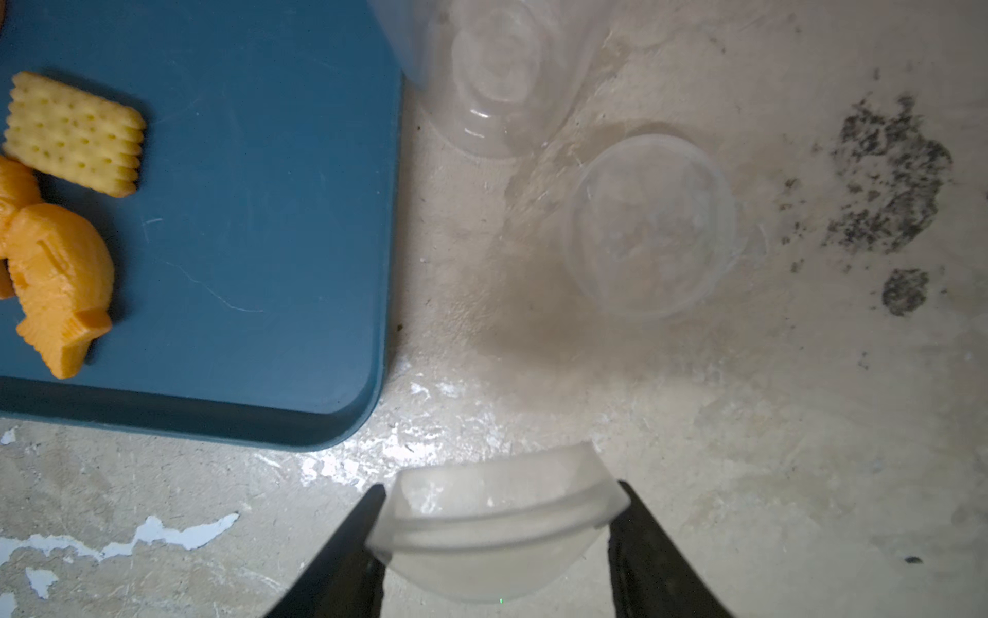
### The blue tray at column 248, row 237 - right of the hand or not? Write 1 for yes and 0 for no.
0

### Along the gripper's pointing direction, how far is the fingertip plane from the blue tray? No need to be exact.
around 8 centimeters

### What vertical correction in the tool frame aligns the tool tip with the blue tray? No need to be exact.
5 centimeters up

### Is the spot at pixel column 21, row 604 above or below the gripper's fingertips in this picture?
below

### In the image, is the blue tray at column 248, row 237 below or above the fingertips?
above

